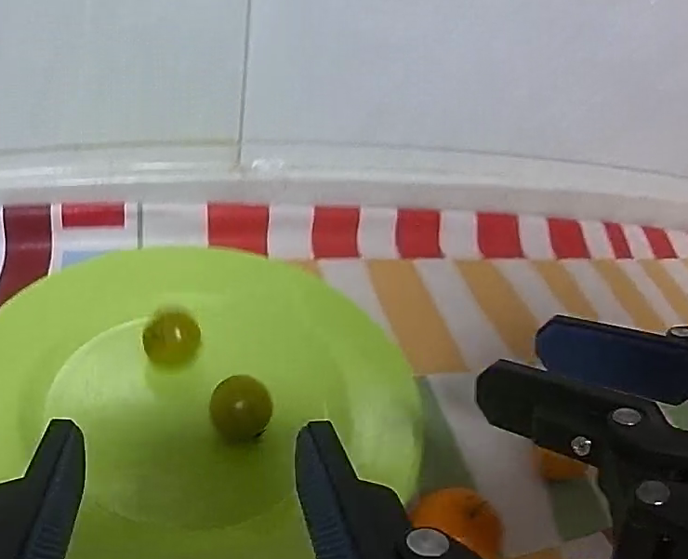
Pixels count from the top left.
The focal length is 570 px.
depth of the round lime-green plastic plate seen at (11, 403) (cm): 22
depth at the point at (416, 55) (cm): 37
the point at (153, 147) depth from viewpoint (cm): 35
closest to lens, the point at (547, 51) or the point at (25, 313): point at (25, 313)
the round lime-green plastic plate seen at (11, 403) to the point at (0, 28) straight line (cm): 22
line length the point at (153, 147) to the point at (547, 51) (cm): 30
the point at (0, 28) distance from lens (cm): 27
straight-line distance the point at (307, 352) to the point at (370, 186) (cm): 15
